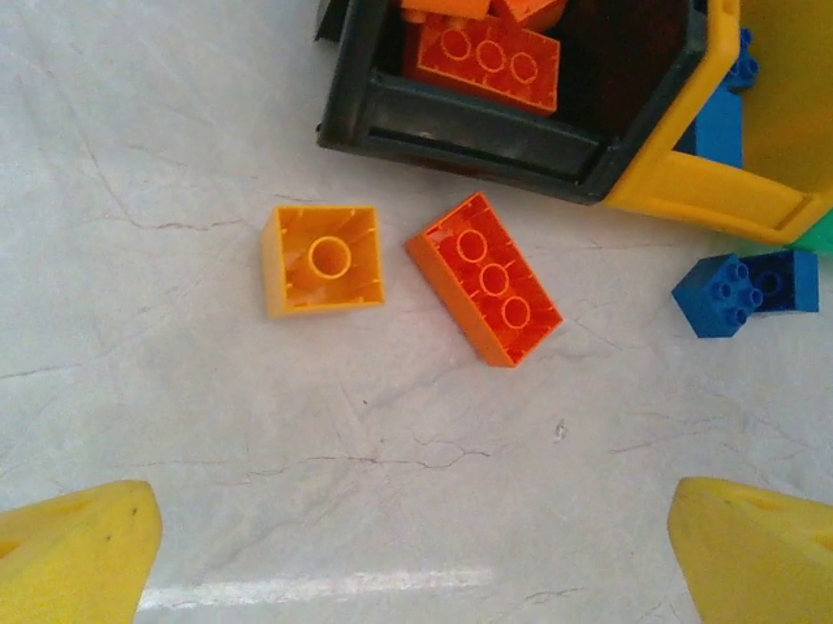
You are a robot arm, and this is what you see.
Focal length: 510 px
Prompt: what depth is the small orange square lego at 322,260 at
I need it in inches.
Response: 6.4

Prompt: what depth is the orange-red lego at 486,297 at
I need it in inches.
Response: 7.9

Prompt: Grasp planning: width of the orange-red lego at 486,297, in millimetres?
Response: 37

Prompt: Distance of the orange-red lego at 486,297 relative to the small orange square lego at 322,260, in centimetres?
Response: 7.1

